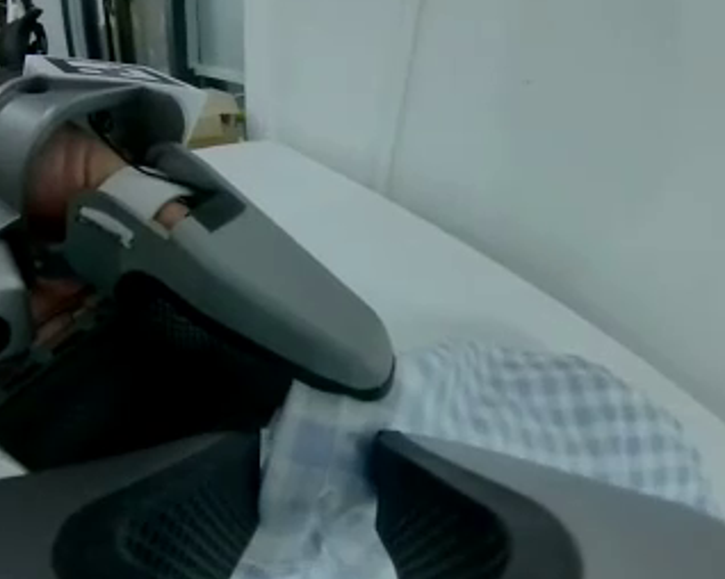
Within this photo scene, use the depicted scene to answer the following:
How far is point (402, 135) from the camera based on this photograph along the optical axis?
0.513m

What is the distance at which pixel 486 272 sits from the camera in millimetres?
424

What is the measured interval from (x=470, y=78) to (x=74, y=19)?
147.19 inches

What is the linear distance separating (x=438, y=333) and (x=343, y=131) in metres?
0.421

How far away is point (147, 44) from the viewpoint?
4.565 feet

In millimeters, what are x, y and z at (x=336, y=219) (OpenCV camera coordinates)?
(-35, -96, 468)

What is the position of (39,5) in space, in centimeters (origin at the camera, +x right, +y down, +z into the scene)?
(-285.3, -257.1, 171.2)

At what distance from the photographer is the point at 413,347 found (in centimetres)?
31.6

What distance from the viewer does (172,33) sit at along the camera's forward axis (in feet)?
3.703

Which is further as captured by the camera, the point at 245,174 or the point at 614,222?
the point at 245,174

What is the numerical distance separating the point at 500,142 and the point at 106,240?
1.526ft

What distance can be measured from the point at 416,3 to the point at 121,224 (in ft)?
1.670

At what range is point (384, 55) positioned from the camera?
18.30 inches

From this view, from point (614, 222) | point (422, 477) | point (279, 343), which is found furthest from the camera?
point (614, 222)

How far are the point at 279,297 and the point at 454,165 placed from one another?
0.454 metres

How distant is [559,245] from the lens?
436 mm

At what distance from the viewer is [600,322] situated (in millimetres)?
440

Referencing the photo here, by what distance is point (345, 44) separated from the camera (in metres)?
0.490

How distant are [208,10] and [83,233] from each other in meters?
1.603

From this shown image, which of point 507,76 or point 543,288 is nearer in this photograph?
point 507,76

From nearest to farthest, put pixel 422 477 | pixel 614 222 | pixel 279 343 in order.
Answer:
pixel 422 477 → pixel 279 343 → pixel 614 222

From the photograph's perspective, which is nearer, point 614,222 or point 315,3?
point 614,222

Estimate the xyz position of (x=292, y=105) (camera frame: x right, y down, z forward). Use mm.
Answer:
(-132, -362, 616)
